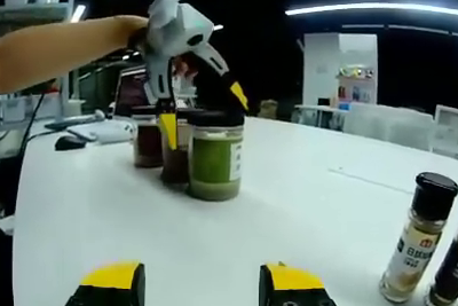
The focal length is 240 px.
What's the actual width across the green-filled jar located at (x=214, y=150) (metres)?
Roughly 0.073 m
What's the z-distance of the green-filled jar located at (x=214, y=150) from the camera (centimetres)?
Roughly 32.9 cm
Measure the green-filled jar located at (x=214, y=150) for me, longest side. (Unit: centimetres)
Roughly 12.4 cm
